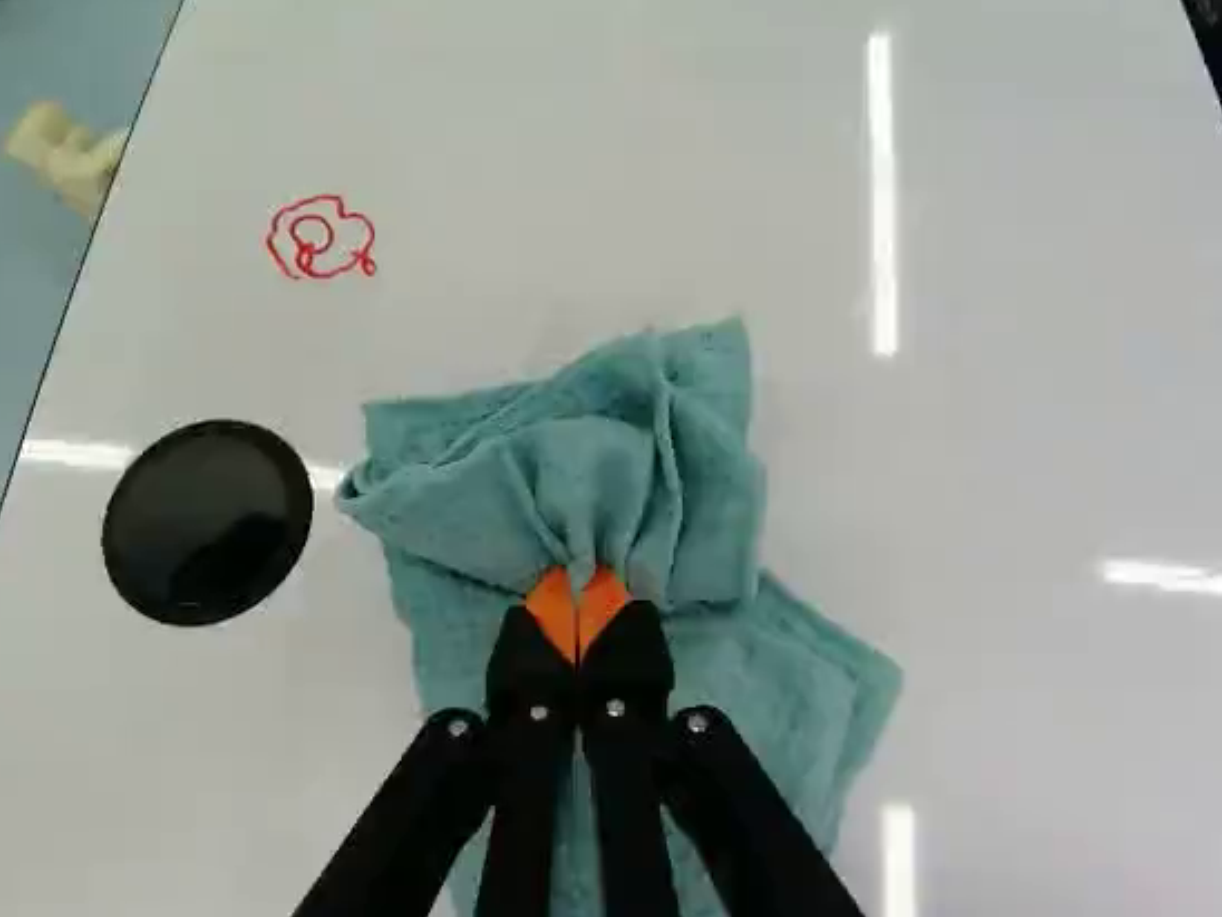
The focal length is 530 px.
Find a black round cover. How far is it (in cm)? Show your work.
Pixel: (208, 523)
Edges: (126, 601), (285, 442)
Size in pixels = sqrt((285 - 126)**2 + (601 - 442)**2) = 225 px
Actual size ~ 9.1 cm
Depth = focal length * actual size / size in pixels = 530 * 9.1 / 225 = 21.4 cm
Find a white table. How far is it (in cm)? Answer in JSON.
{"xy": [509, 141], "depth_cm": 27.3}
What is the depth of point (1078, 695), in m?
0.206
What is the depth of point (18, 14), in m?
1.331
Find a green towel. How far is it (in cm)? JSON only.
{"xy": [609, 498], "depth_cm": 16.5}
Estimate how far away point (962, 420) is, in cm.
23.4
